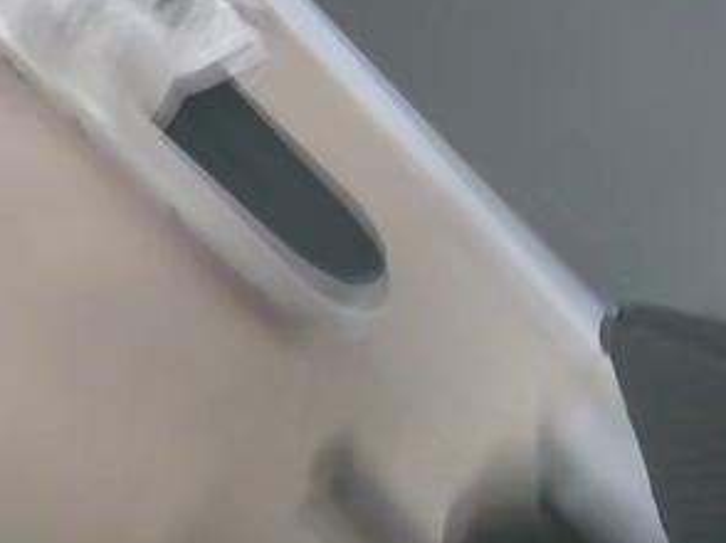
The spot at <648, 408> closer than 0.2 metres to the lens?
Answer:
Yes.
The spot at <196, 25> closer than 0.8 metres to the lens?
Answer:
Yes.
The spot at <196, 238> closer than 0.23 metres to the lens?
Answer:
No.
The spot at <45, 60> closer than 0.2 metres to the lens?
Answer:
No.
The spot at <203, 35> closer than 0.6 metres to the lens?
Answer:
Yes.
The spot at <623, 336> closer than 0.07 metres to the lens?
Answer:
No.
